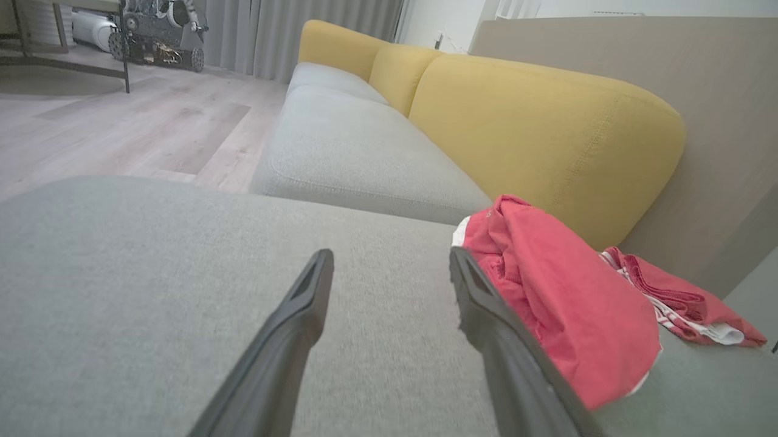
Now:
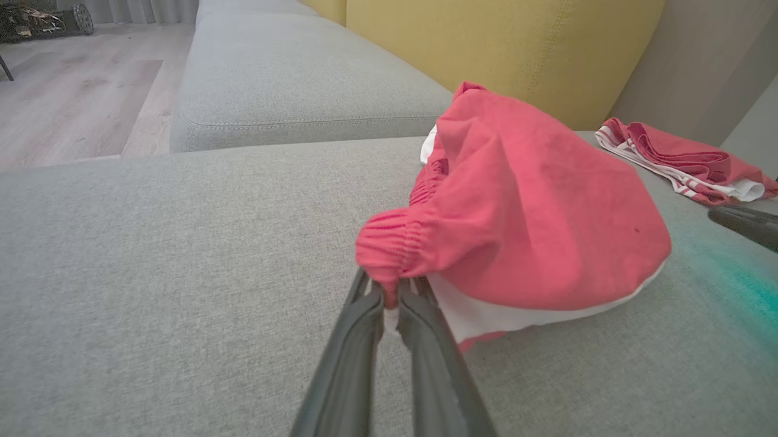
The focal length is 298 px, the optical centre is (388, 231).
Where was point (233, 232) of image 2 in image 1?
[303, 265]
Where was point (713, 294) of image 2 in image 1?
[659, 407]
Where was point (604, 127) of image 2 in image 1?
[605, 253]
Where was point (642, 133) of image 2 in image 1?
[635, 265]
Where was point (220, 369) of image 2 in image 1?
hidden
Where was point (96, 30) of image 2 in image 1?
[204, 70]
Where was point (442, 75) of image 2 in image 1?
[480, 176]
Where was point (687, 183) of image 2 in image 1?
[667, 315]
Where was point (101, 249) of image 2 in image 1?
[216, 253]
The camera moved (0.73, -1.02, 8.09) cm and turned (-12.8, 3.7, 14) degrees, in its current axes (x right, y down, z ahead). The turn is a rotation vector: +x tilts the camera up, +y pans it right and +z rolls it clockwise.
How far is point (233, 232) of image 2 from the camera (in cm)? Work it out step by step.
Match in image 1: (303, 265)
Lens distortion: small
With the camera's turn undone = (303, 265) rotated by (12.8, -3.7, -14) degrees = (286, 221)
Shift in x = 286 - 233 = 53 px
Pixels from centre = 286 - 388 = -102 px
Depth = (focal length × move right - pixels from centre × move ahead) / shift = (298 × 0.73 - (-102) × 8.09) / 53 = (217.54 - (-825.18)) / 53 = 1042.72 / 53 = 19.7 cm
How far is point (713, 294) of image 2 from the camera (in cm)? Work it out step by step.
Match in image 1: (659, 407)
Lens distortion: too large to triangulate
Depth by eye ≈ 20.6 cm
